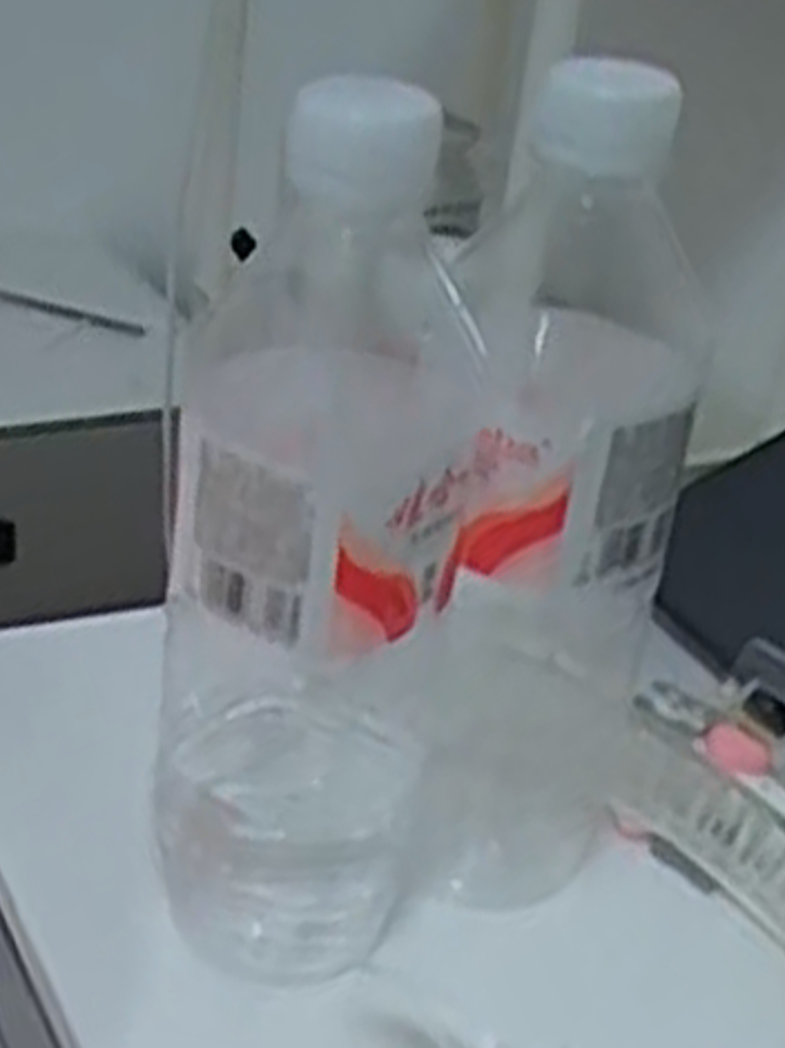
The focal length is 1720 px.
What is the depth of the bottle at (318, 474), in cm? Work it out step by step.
Opposite edges: (347, 74), (289, 983)
Physical span ≈ 22.3 cm
Span in the image = √((347 − 289)² + (983 − 74)²) = 911 px
Depth = focal length × physical span / span in the image = 1720 × 22.3 / 911 = 42.1 cm
